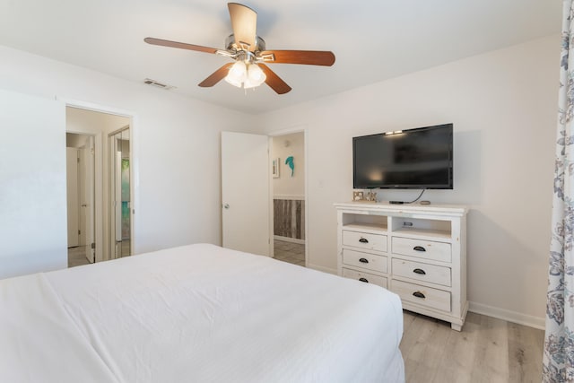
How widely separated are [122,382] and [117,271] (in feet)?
3.59

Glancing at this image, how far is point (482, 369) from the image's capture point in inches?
64.4

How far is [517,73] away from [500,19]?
59cm

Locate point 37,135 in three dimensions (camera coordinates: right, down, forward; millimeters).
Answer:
(-2123, -473, 2148)

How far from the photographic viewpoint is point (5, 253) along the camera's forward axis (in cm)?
200

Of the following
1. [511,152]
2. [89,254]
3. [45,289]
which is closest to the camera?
[45,289]

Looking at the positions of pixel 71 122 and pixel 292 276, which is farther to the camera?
pixel 71 122

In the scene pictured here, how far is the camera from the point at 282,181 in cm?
558

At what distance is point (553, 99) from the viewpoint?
200 cm

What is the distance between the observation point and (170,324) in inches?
39.4

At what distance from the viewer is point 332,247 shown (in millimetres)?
3348

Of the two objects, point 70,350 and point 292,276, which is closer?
point 70,350

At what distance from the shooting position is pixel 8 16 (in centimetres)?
175

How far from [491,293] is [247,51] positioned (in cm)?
289

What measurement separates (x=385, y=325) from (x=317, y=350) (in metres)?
0.45

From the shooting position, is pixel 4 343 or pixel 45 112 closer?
pixel 4 343

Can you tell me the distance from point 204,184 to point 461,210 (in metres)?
2.94

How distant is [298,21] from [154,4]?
0.95m

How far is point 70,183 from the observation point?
4703mm

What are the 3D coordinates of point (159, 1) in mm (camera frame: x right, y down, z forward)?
(-809, -1204, 1601)

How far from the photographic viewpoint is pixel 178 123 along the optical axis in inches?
127

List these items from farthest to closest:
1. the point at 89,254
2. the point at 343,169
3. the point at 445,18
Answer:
the point at 89,254 > the point at 343,169 > the point at 445,18

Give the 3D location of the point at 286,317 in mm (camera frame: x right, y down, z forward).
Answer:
(-2, 520, 1047)
